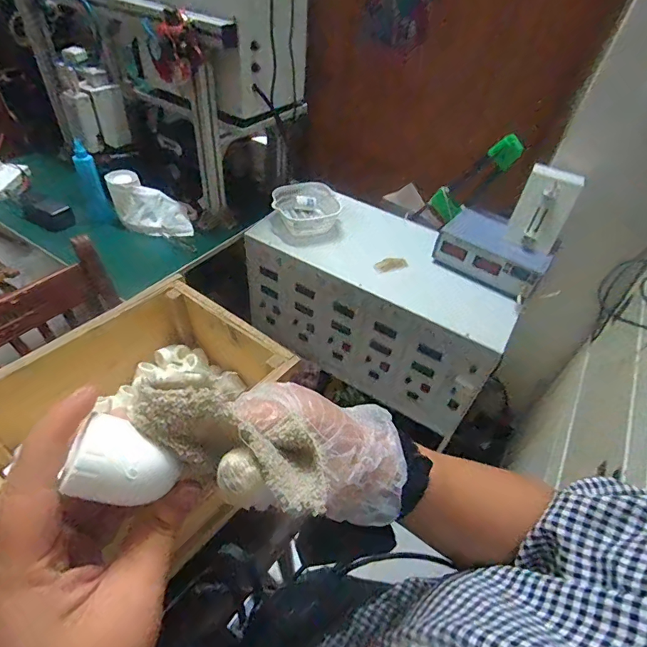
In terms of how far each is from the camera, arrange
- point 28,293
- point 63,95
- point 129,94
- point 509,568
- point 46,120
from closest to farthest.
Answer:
point 509,568 → point 28,293 → point 63,95 → point 129,94 → point 46,120

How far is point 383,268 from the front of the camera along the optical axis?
1072 mm

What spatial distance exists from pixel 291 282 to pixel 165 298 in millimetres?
455

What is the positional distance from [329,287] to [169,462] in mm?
935

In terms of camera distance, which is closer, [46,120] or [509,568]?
[509,568]

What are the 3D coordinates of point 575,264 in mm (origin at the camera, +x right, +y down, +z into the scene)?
(629, -148, 1040)

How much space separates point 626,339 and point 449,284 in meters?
0.450

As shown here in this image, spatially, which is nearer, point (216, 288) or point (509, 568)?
point (509, 568)

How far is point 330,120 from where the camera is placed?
49.27 inches

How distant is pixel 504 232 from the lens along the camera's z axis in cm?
110.7

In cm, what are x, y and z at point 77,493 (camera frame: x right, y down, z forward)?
(-9.8, 6.8, 16.6)

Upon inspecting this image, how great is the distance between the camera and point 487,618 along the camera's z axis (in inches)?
9.71

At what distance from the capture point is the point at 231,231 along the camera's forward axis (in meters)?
1.187

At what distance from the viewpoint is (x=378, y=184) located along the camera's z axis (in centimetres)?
133.0

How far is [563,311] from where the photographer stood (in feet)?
3.734

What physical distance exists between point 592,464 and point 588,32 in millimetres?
1066

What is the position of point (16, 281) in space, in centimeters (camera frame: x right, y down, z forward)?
(-148.6, -20.5, 202.0)

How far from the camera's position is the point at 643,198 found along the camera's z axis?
978 mm

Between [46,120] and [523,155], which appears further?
[46,120]

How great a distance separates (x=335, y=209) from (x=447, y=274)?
0.363 metres

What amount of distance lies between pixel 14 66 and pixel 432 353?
6.138 ft

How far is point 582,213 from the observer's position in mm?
1103

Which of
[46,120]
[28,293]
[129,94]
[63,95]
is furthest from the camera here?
[46,120]
